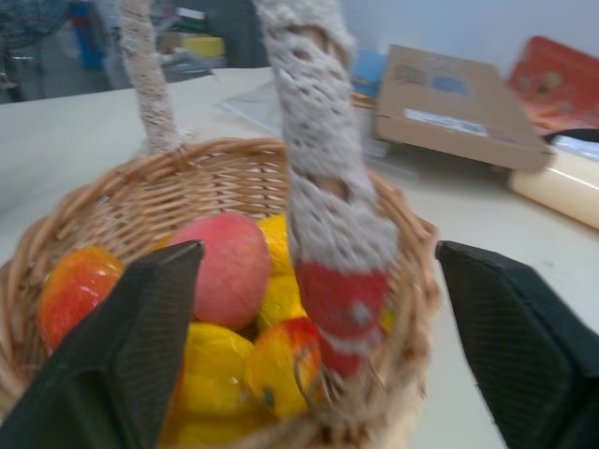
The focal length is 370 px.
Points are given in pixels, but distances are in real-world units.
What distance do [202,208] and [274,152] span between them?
6.5 centimetres

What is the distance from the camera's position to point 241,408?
0.481 ft

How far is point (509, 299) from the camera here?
68mm

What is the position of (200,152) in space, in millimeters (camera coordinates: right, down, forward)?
(-63, -46, 243)

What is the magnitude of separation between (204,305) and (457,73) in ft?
1.753

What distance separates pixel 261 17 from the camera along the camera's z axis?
75mm

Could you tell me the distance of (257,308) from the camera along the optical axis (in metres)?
0.193

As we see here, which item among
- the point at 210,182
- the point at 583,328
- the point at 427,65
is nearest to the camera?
the point at 583,328

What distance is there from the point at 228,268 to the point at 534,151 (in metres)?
0.350

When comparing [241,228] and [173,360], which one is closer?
[173,360]

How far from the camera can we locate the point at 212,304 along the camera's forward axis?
0.175m

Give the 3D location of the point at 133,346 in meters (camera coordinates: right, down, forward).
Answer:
(-0.027, 0.020, 0.060)

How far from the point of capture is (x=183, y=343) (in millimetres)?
85

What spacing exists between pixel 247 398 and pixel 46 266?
115mm

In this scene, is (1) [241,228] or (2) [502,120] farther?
(2) [502,120]

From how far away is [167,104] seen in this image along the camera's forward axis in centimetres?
22.3

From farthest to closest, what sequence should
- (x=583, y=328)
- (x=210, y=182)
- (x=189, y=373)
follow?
1. (x=210, y=182)
2. (x=189, y=373)
3. (x=583, y=328)

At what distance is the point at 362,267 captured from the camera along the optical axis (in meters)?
0.081

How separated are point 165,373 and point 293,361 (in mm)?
73

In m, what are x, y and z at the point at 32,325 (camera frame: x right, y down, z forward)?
(-0.116, 0.045, 0.161)

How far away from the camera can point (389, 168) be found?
44.4 centimetres

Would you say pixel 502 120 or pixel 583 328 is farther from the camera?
pixel 502 120

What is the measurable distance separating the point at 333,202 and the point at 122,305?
4.5cm
